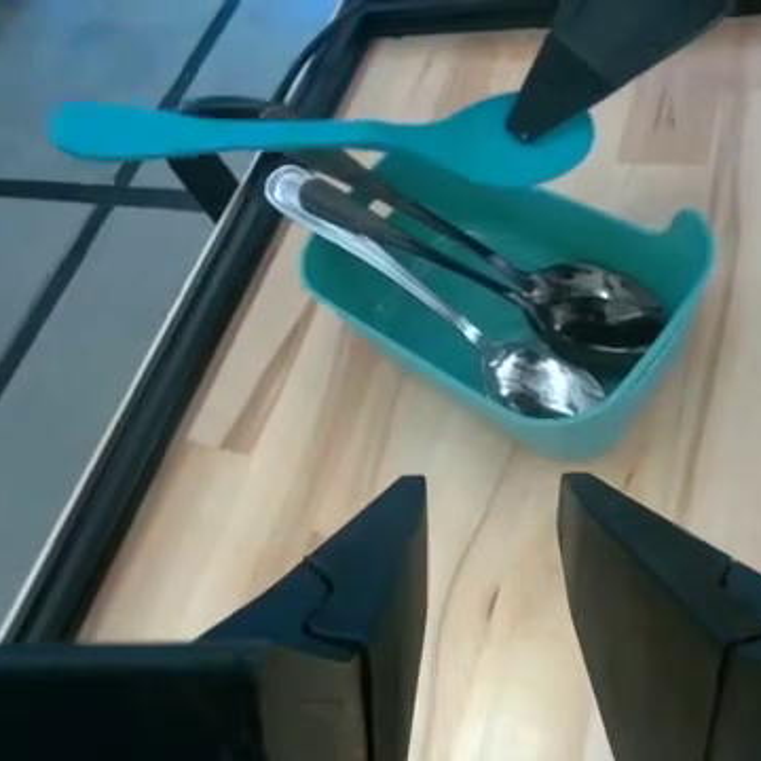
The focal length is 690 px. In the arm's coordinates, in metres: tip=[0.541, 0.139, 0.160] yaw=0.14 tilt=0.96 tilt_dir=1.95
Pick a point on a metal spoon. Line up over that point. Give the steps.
Metal spoon: at (535, 383)
Spot straight below the gripper: (618, 680)
Offset right in the image ≈ -0.013 m
Offset up in the image ≈ 0.105 m
Image right, in the arm's axes = (cos(yaw), sin(yaw)) = (cos(0.14), sin(0.14)) = (0.990, 0.140)
Image up, in the arm's axes = (-sin(yaw), cos(yaw)) = (-0.140, 0.990)
Move = offset right · image right + offset up · image up = -0.013 · (0.990, 0.140) + 0.105 · (-0.140, 0.990) = (-0.028, 0.102) m
Target = tip + move = (0.541, 0.139) + (-0.028, 0.102) = (0.513, 0.241) m
Length of the move = √((-0.028)² + 0.102²) = 0.106 m
Lined up before moving (within 0.02 m)? 0.106 ≥ 0.02, so no
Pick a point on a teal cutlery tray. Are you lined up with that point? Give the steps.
Teal cutlery tray: at (546, 231)
Spot straight below the gripper: (618, 680)
Offset right in the image ≈ -0.001 m
Offset up in the image ≈ 0.183 m
Image right, in the arm's axes = (cos(yaw), sin(yaw)) = (cos(0.14), sin(0.14)) = (0.990, 0.140)
Image up, in the arm's axes = (-sin(yaw), cos(yaw)) = (-0.140, 0.990)
Move = offset right · image right + offset up · image up = -0.001 · (0.990, 0.140) + 0.183 · (-0.140, 0.990) = (-0.027, 0.181) m
Target = tip + move = (0.541, 0.139) + (-0.027, 0.181) = (0.514, 0.320) m
Length of the move = √((-0.027)² + 0.181²) = 0.183 m
Lined up (within 0.02 m)? 0.183 ≥ 0.02, so no
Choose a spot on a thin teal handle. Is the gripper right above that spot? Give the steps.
Thin teal handle: at (100, 130)
Spot straight below the gripper: (618, 680)
Offset right in the image ≈ -0.113 m
Offset up in the image ≈ 0.130 m
Image right, in the arm's axes = (cos(yaw), sin(yaw)) = (cos(0.14), sin(0.14)) = (0.990, 0.140)
Image up, in the arm's axes = (-sin(yaw), cos(yaw)) = (-0.140, 0.990)
Move = offset right · image right + offset up · image up = -0.113 · (0.990, 0.140) + 0.130 · (-0.140, 0.990) = (-0.130, 0.113) m
Target = tip + move = (0.541, 0.139) + (-0.130, 0.113) = (0.411, 0.252) m
Length of the move = √((-0.130)² + 0.113²) = 0.172 m
Lined up (within 0.02 m)? 0.172 ≥ 0.02, so no
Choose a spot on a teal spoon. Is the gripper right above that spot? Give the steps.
Teal spoon: at (466, 144)
Spot straight below the gripper: (618, 680)
Offset right in the image ≈ -0.018 m
Offset up in the image ≈ 0.160 m
Image right, in the arm's axes = (cos(yaw), sin(yaw)) = (cos(0.14), sin(0.14)) = (0.990, 0.140)
Image up, in the arm's axes = (-sin(yaw), cos(yaw)) = (-0.140, 0.990)
Move = offset right · image right + offset up · image up = -0.018 · (0.990, 0.140) + 0.160 · (-0.140, 0.990) = (-0.040, 0.156) m
Target = tip + move = (0.541, 0.139) + (-0.040, 0.156) = (0.501, 0.295) m
Length of the move = √((-0.040)² + 0.156²) = 0.161 m
Lined up (within 0.02 m)? 0.161 ≥ 0.02, so no
